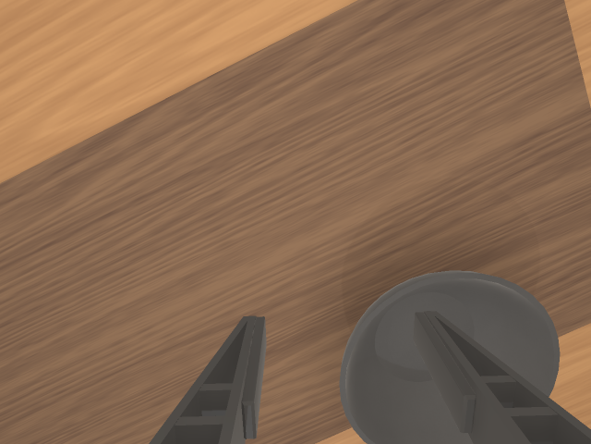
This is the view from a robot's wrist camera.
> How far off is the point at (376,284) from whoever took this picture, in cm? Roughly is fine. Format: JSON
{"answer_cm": 23}
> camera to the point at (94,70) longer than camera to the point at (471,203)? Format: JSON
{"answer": false}
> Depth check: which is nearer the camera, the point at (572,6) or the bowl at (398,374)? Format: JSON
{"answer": "point at (572,6)"}
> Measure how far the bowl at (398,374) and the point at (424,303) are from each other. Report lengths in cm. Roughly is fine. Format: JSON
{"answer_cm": 5}
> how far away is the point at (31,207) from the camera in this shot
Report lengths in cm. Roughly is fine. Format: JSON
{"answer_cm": 21}
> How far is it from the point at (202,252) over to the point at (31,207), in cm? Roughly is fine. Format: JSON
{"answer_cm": 9}
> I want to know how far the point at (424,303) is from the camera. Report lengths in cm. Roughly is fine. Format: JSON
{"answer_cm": 23}
